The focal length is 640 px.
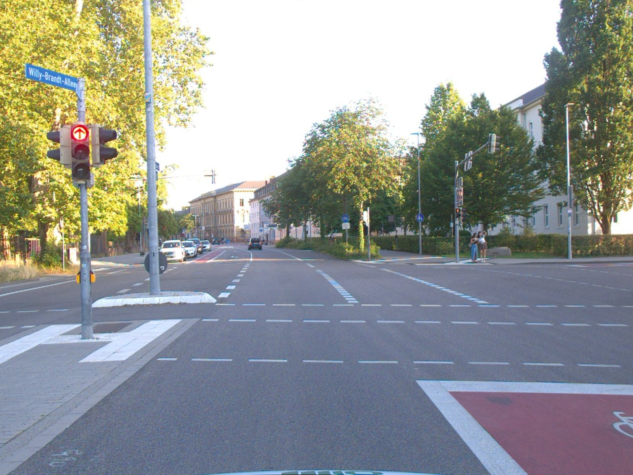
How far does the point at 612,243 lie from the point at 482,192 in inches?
371

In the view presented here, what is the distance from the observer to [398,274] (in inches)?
1030

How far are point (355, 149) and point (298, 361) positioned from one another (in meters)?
34.1

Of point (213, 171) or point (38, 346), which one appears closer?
point (38, 346)

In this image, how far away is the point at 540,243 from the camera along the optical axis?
43.4 m

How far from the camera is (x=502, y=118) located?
4636 cm

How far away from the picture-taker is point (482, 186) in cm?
4460

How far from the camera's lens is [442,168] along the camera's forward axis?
48878 millimetres

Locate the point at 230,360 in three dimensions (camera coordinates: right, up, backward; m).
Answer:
(-1.08, -1.46, -7.96)

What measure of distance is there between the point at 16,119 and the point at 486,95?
33.5 m

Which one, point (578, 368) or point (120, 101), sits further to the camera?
point (120, 101)

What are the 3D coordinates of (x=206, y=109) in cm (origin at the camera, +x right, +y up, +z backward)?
(-731, 812, -4228)

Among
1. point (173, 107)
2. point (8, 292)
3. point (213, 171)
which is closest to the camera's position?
point (8, 292)

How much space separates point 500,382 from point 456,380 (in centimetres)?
47

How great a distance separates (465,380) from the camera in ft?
23.0

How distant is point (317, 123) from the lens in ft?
167

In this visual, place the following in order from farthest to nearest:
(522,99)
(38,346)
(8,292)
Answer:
(522,99)
(8,292)
(38,346)

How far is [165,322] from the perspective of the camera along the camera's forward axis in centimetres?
1164

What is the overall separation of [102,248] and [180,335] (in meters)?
55.8

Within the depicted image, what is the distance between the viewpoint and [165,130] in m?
39.5

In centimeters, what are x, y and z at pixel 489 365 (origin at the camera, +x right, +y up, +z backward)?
(211, -149, -789)

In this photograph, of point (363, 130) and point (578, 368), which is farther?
point (363, 130)

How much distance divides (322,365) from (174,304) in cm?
806
